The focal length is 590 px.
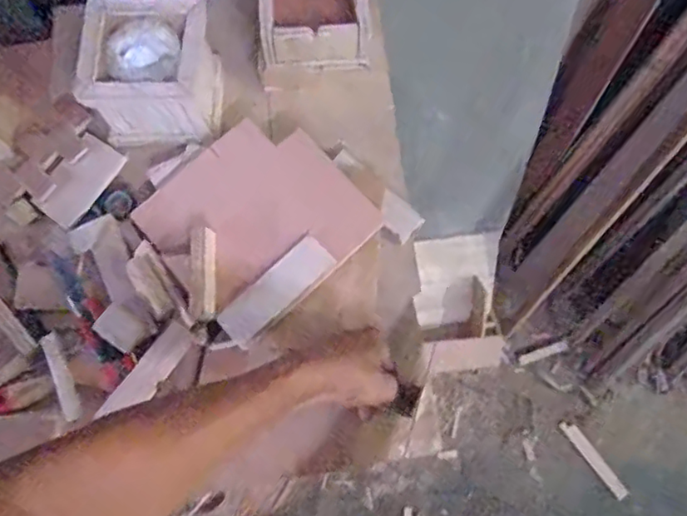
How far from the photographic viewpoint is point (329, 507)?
127.4 cm

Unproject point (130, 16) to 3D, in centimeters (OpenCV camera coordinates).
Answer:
(-20.8, -23.6, 57.8)

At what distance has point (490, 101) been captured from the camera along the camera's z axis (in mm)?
878

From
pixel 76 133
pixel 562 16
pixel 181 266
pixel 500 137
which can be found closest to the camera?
pixel 181 266

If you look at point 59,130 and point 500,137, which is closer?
point 59,130

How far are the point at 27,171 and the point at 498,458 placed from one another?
1.106 meters

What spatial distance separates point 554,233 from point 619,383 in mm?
382

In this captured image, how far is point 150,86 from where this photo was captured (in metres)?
0.571

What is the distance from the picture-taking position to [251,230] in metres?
0.583

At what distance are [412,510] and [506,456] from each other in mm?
242

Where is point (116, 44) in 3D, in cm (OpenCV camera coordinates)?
(-21.9, -20.6, 57.2)

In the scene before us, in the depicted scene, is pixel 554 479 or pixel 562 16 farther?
pixel 554 479

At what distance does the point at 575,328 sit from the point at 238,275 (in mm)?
957

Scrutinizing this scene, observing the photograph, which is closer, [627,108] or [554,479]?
[627,108]

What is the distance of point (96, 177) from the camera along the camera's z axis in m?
0.618

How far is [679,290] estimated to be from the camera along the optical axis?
1178 mm

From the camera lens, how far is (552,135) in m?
1.122

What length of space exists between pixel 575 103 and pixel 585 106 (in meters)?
0.018

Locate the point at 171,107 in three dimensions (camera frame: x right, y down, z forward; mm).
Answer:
(-172, -150, 594)

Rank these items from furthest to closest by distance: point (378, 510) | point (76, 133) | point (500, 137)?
point (378, 510) > point (500, 137) > point (76, 133)

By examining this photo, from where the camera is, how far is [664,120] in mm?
1015

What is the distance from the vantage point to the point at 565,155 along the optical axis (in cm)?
113.1

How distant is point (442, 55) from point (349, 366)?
1.808ft
